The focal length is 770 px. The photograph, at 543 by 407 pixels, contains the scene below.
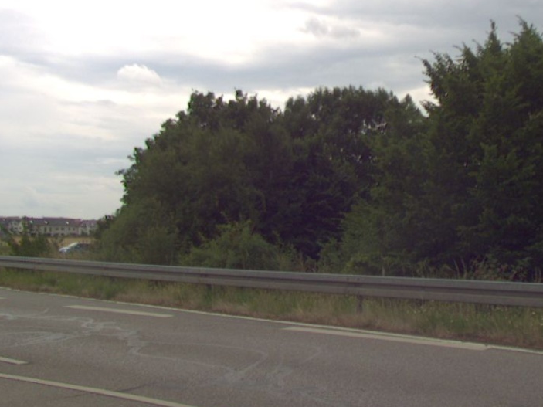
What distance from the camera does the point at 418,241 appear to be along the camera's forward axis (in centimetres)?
1874

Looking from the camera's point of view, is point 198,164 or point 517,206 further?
point 198,164

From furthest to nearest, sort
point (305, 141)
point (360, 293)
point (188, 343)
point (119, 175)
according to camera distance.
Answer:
point (119, 175) > point (305, 141) > point (360, 293) > point (188, 343)

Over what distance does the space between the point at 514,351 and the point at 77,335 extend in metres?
5.99

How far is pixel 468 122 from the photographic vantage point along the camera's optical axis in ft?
58.4

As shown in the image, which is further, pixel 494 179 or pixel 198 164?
pixel 198 164

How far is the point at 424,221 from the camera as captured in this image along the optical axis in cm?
2018

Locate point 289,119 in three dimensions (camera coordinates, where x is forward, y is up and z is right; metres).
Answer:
(37.88, 4.01, 0.93)

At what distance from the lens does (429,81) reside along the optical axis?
2011 centimetres

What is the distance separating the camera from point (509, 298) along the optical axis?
10.1 m

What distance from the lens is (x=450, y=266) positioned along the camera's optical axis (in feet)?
59.1

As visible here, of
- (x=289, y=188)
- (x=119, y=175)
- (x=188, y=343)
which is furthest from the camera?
(x=119, y=175)

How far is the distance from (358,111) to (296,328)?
91.8 ft

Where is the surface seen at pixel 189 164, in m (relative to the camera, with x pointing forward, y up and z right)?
(26.83, 1.30, -2.81)

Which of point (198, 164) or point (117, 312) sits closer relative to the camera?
point (117, 312)

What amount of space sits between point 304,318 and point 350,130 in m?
27.5

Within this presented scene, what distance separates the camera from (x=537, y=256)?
1635 centimetres

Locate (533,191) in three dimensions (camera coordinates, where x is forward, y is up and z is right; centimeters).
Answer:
(1687, 26, 582)

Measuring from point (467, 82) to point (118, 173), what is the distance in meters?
23.0

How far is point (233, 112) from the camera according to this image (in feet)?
138

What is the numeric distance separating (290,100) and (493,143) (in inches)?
875

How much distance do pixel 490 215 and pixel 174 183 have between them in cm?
1346

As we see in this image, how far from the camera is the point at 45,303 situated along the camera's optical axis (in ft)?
54.4
